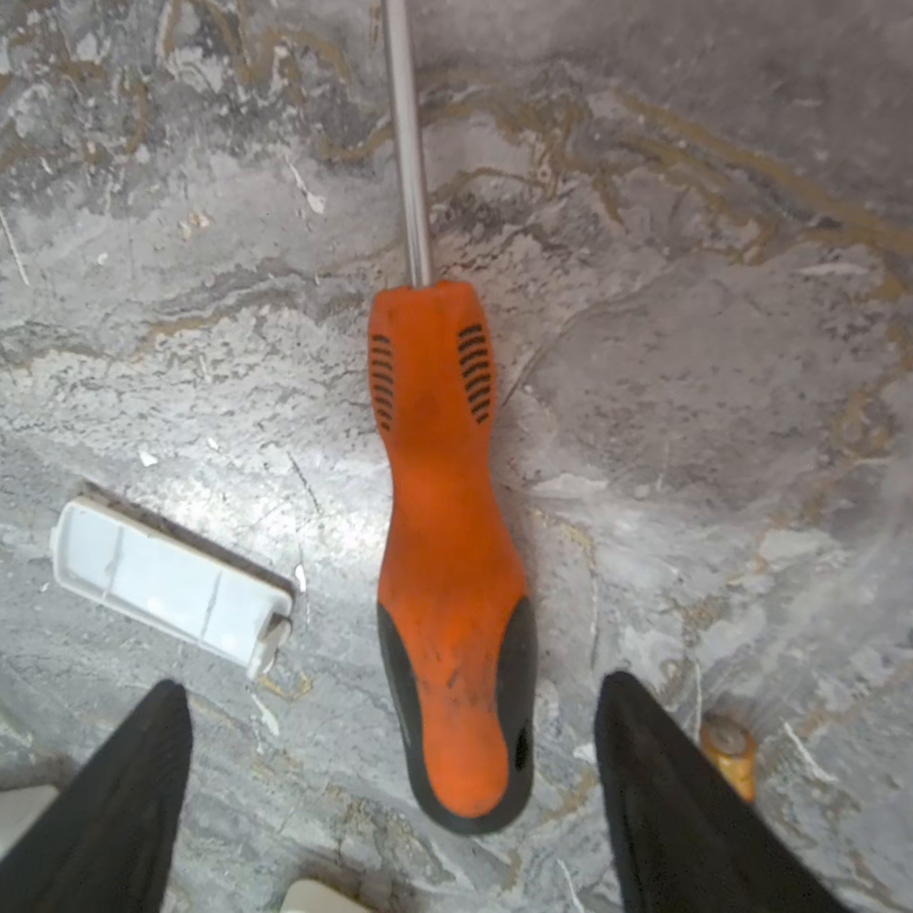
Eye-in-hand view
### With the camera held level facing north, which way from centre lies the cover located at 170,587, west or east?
west

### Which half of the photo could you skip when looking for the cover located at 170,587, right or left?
right

